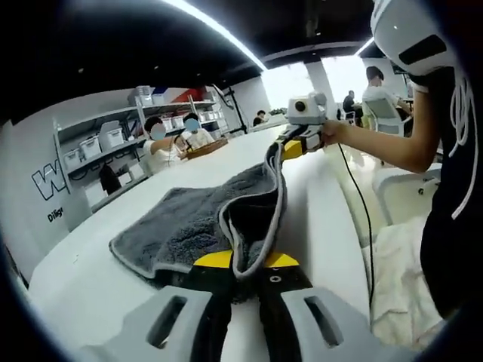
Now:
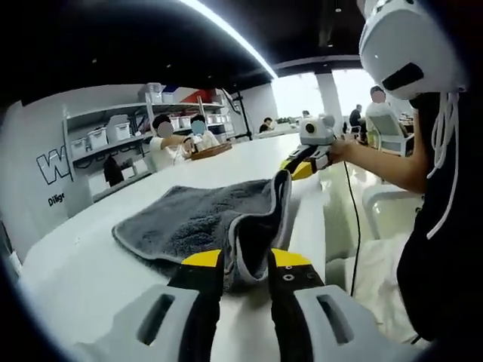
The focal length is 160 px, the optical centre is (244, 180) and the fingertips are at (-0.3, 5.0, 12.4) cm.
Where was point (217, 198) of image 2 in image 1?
[218, 195]
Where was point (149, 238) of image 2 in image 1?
[149, 253]
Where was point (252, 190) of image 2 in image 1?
[255, 178]
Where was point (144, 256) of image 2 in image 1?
[146, 275]
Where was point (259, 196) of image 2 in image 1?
[262, 183]
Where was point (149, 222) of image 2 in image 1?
[148, 232]
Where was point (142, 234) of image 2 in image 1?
[142, 249]
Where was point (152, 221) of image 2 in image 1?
[152, 231]
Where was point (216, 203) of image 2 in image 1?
[217, 201]
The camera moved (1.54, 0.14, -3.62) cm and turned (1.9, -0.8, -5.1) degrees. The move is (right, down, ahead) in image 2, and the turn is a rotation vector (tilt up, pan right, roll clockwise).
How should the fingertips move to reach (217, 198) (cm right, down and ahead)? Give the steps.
Same point in image 1: (218, 195)
Lens distortion: small
Without the rotation = (218, 195) rotated by (-1.9, 0.8, 5.1) degrees = (219, 198)
Shift in x = 219 - 217 = 2 px, too small to triangulate
Depth by eye ≈ 29.4 cm
Right of the camera = (x - centre x) * depth / focal length = (217 - 244) * 29.4 / 160 = -5.0 cm
Down from the camera = (y - centre y) * depth / focal length = (198 - 180) * 29.4 / 160 = 3.3 cm
From the fingertips = (right, down, depth) - fingertips = (-5.0, 3.3, 29.4) - (-0.3, 5.0, 12.4) = (-4.7, -1.7, 17.0) cm
Between the fingers? no
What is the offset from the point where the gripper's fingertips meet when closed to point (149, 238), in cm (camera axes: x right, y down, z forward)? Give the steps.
Same point in image 1: (149, 253)
Lens distortion: too large to triangulate
Depth by eye ≈ 22.5 cm
Right of the camera ≈ -16.4 cm
Down from the camera ≈ 10.0 cm
From the fingertips = (right, down, depth) - fingertips = (-16.4, 10.0, 22.5) - (-0.3, 5.0, 12.4) = (-16.1, 5.0, 10.1) cm
Between the fingers? no
